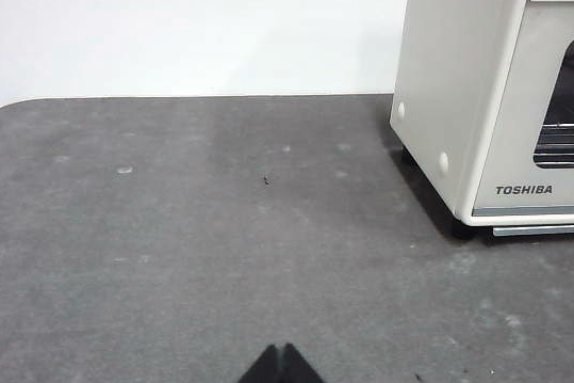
Measured only along the gripper's pointing direction, how far away from the fingertips is the cream-white toaster oven at (504, 101)? -> 0.217 meters
how far should the hand go to the side and up or down to be in front of the cream-white toaster oven at (504, 101) -> 0.141 meters right / 0.045 meters up
